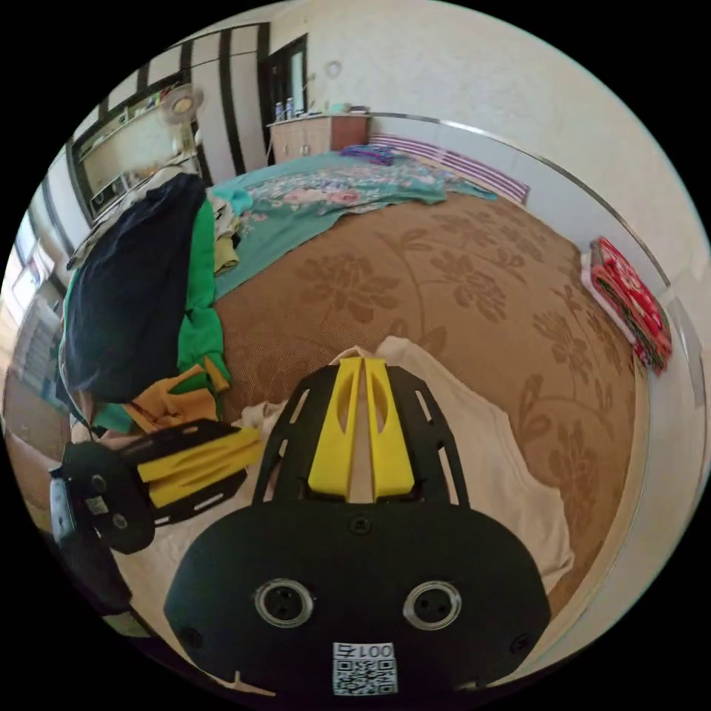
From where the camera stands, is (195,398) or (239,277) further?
(239,277)

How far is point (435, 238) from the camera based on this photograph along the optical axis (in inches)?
20.73

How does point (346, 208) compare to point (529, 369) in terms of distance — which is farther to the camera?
point (346, 208)

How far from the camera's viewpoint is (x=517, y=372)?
1.079ft

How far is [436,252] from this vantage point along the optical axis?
490 millimetres

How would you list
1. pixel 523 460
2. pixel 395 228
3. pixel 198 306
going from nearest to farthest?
pixel 523 460 < pixel 198 306 < pixel 395 228

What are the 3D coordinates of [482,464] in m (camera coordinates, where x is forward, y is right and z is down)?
(0.258, 0.188, 0.153)

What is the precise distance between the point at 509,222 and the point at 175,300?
126.4cm

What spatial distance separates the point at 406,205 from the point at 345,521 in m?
0.866

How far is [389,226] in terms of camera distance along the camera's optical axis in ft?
1.766

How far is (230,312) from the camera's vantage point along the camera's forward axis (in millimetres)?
380

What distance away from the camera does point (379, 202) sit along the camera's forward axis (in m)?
0.606

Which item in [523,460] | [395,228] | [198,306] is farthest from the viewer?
[395,228]

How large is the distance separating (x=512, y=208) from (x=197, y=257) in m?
1.533

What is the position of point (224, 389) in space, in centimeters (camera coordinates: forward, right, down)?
(30.3, -21.9, 4.3)

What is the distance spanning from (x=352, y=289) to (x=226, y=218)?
44.9 centimetres

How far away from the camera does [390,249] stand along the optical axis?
1.586ft

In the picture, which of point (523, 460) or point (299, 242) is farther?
point (299, 242)

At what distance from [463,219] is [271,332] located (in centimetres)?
79.0

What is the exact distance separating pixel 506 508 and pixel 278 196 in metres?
1.129

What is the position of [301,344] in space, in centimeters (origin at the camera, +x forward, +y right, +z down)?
(35.0, -9.6, -3.2)

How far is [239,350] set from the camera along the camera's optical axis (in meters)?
0.341

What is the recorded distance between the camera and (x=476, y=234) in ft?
1.875
